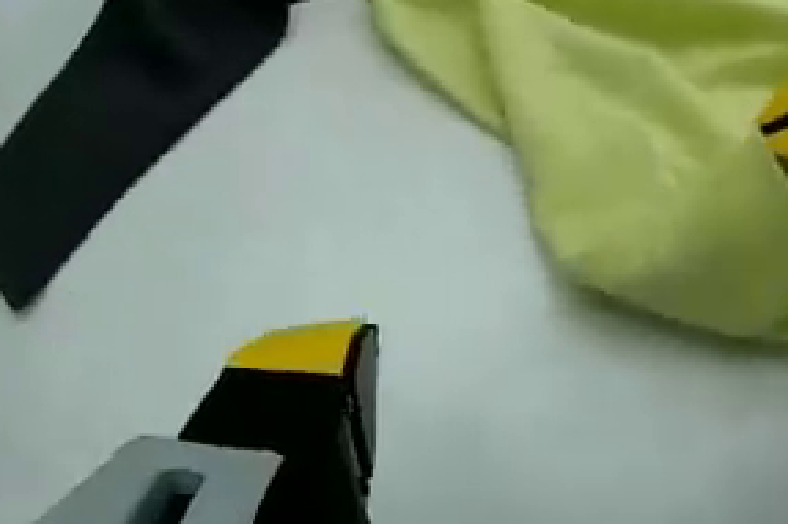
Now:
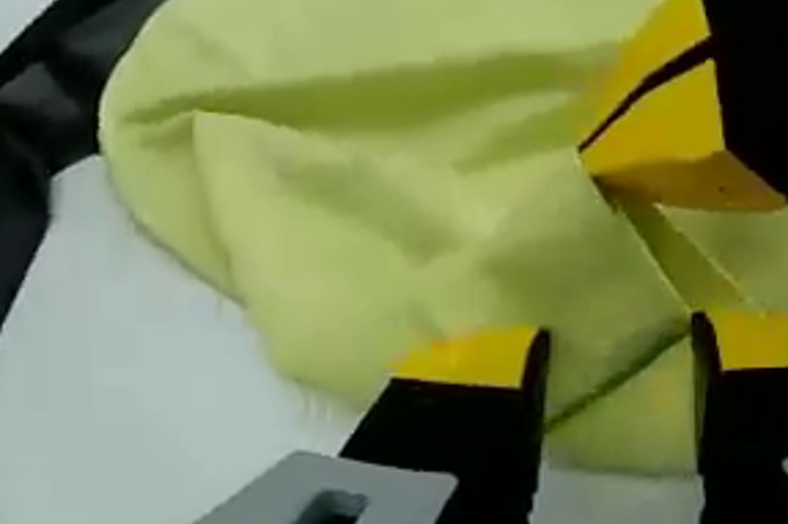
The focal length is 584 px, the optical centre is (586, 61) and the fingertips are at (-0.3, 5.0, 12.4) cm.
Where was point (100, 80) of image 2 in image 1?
out of view
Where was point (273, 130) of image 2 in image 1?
[545, 13]
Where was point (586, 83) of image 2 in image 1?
out of view
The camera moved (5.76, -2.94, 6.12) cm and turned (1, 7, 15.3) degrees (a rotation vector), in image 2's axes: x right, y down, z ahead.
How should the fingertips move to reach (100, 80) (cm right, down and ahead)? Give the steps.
Same point in image 1: out of view, so can't triangulate
Depth by eye ≈ 18.4 cm
Right of the camera ≈ -20.7 cm
Down from the camera ≈ 0.8 cm
From the fingertips = (right, down, depth) − fingertips = (-20.7, 0.8, 18.4) − (-0.3, 5.0, 12.4) = (-20.4, -4.2, 6.0) cm
Would closing now pinch that exact spot? no
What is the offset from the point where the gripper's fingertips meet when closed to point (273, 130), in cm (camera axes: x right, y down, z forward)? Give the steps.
Same point in image 1: (545, 13)
Lens distortion: too large to triangulate
Depth by eye ≈ 17.0 cm
Right of the camera ≈ -10.2 cm
Down from the camera ≈ 2.3 cm
From the fingertips = (right, down, depth) − fingertips = (-10.2, 2.3, 17.0) − (-0.3, 5.0, 12.4) = (-9.9, -2.7, 4.6) cm
Would closing now pinch that exact spot? no
